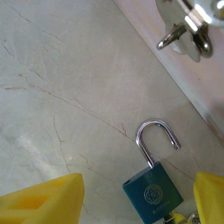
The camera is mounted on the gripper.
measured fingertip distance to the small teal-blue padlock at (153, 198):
0.5 in
